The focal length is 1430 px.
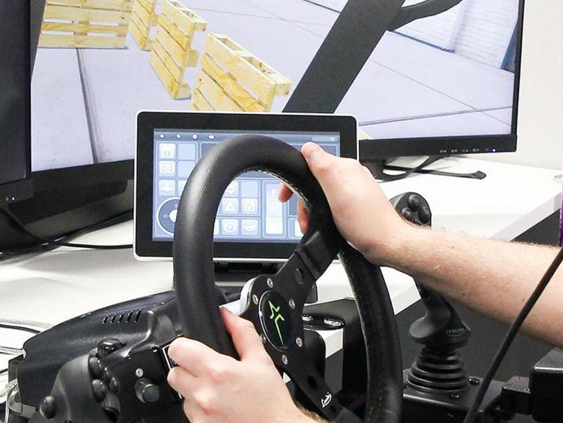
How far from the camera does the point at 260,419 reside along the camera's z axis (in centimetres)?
114

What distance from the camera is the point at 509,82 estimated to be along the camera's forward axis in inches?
87.2

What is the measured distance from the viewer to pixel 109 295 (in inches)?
71.3

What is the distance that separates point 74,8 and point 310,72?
1.28 ft

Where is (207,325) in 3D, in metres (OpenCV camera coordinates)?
(-0.06, 0.09, 1.11)

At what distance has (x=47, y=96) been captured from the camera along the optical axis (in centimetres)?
188

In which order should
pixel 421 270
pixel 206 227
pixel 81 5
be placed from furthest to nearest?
1. pixel 81 5
2. pixel 421 270
3. pixel 206 227

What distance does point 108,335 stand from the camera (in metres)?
1.42

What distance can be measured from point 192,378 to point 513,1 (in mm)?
1238

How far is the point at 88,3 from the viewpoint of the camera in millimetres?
1886

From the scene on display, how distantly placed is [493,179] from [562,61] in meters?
0.25

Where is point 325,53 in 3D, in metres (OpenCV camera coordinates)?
(0.06, -0.23, 2.10)

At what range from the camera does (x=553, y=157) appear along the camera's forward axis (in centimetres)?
255

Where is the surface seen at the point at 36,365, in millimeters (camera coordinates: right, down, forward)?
(-237, 149, 1379)

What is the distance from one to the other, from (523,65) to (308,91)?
23.2 inches

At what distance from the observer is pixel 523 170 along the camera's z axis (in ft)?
8.32

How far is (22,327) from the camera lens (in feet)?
5.57

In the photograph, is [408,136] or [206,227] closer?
[206,227]

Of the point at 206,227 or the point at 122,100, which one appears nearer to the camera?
the point at 206,227

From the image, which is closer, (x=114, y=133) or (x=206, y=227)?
(x=206, y=227)

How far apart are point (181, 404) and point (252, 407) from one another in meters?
0.10

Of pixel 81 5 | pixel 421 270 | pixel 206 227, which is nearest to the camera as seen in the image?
pixel 206 227

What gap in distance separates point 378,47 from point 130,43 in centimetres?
39
